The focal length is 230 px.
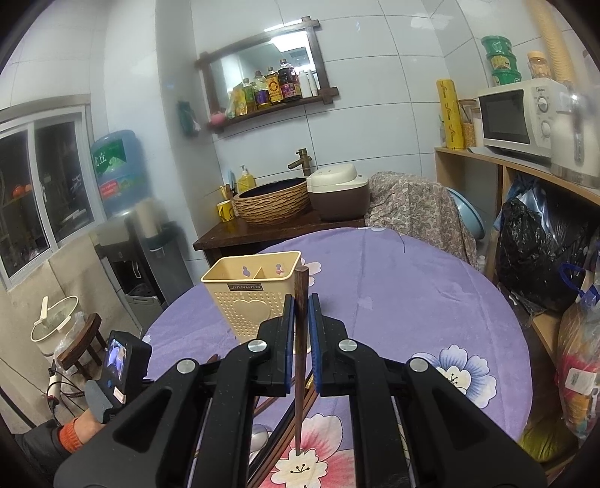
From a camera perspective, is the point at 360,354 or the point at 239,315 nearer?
the point at 360,354

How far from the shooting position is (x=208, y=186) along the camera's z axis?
1.193 metres

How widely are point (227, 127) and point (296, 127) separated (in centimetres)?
42.1

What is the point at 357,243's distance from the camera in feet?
2.022

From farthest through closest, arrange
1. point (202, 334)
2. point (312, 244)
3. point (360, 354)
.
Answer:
point (312, 244)
point (202, 334)
point (360, 354)

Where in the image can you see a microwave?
[521,116]

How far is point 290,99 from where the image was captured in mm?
1001

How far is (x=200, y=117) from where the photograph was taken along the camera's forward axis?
1.114 m

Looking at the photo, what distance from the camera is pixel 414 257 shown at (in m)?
0.496

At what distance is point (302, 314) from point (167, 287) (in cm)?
113.2

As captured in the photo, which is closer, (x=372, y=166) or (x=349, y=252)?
(x=349, y=252)

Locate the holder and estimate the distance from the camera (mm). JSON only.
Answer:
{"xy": [251, 296], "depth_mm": 300}

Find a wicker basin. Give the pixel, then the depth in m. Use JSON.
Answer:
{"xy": [273, 202], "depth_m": 0.916}

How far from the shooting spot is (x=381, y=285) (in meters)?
0.447

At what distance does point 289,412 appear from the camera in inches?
9.54

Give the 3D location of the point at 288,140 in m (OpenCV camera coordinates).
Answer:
(-0.065, -0.563, 1.194)

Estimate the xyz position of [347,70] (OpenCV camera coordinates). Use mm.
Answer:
(250, -918, 970)

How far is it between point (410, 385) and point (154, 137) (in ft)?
4.098

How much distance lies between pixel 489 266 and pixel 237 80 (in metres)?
1.677

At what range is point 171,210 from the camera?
40.76 inches
